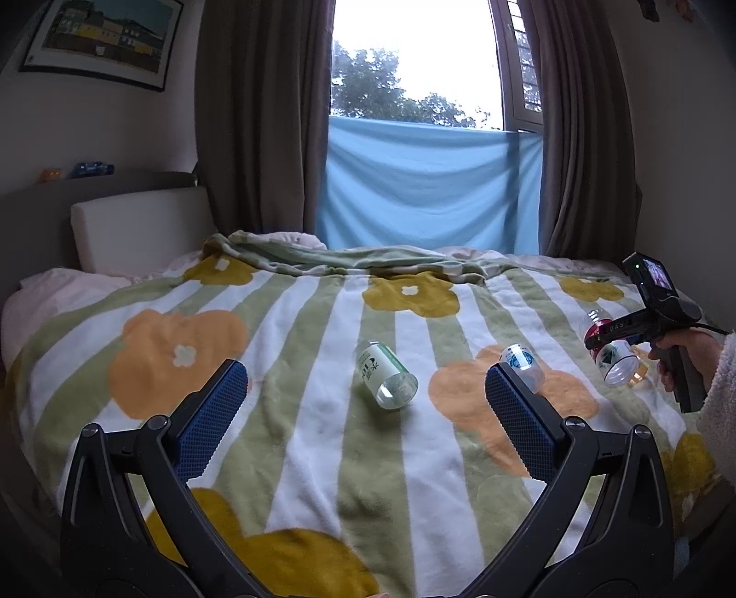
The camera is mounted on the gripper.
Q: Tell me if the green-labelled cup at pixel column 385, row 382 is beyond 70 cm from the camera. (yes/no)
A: no
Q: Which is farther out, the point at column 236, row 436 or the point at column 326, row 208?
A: point at column 326, row 208
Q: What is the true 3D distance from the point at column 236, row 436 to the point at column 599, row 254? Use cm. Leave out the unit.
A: 157.5
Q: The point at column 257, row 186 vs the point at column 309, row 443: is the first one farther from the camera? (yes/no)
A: yes
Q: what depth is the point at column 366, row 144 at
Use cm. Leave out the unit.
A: 116.5
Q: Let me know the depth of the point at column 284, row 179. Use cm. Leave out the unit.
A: 101.7
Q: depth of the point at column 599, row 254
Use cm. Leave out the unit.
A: 107.0
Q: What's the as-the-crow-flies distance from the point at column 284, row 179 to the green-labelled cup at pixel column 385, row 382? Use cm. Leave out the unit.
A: 91.8
